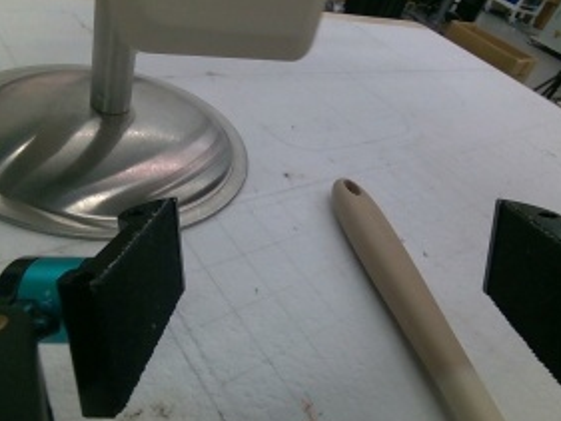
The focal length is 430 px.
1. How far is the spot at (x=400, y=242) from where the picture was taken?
21.9 centimeters.
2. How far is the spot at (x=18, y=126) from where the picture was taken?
21.3 centimeters.
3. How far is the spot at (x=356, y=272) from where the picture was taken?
21.7 centimeters.
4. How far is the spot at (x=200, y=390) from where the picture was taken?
14.8 centimeters.
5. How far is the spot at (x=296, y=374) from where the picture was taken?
16.3 centimeters.
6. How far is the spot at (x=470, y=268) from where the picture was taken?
24.9 centimeters.
